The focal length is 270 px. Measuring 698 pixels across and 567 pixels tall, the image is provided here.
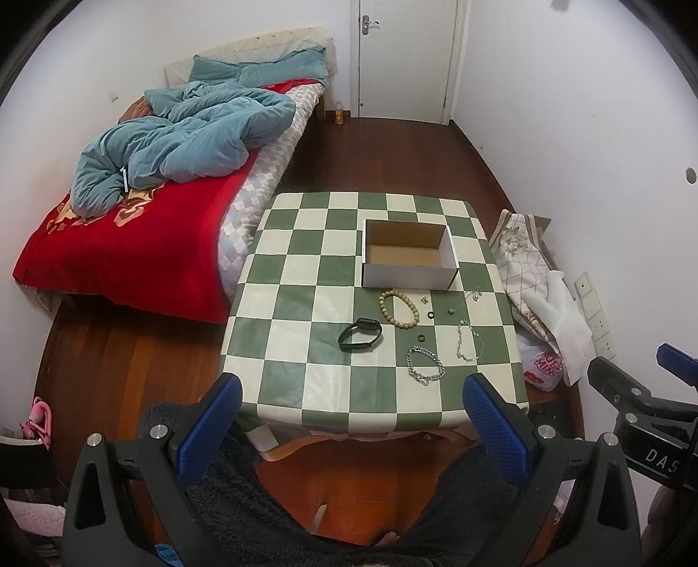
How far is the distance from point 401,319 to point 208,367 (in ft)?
2.477

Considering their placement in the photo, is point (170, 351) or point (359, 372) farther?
point (170, 351)

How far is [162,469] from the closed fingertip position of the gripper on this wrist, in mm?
98

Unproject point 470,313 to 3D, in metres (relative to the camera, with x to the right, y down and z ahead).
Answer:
(0.237, 0.035, 0.494)

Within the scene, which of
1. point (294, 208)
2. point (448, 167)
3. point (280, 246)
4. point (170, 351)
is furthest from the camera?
point (448, 167)

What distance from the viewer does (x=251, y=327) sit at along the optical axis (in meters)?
0.475

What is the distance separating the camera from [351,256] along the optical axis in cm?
57.1

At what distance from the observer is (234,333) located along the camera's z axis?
0.468 meters

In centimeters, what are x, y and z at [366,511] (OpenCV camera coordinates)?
(4.7, 65.7, 61.8)

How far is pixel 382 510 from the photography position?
0.620 meters

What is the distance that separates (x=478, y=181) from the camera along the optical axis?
1.554 metres

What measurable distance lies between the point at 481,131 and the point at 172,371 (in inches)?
91.97

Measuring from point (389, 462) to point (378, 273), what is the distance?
0.605 metres

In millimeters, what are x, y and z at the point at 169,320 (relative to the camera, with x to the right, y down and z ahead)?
(-784, 105, 958)

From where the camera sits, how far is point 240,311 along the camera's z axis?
1.621ft

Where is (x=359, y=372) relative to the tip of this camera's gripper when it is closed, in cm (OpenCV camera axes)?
(1.4, 9.3, 30.2)

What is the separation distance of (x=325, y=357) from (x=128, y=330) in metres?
1.092

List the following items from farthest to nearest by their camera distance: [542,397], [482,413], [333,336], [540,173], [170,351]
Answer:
[540,173]
[170,351]
[542,397]
[333,336]
[482,413]

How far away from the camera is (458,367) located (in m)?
0.435

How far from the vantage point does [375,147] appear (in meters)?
1.749

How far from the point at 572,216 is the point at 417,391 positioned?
1.012m

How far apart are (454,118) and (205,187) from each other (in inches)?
92.61

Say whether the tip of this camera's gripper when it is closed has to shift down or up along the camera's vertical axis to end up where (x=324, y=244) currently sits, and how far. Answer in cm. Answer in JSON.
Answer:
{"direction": "up", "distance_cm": 15.1}

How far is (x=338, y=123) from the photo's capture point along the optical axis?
2.027 m

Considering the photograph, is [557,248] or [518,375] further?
[557,248]

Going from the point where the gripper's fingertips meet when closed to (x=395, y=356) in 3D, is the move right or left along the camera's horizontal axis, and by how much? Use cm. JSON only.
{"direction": "right", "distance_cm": 7.7}

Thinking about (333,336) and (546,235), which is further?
(546,235)
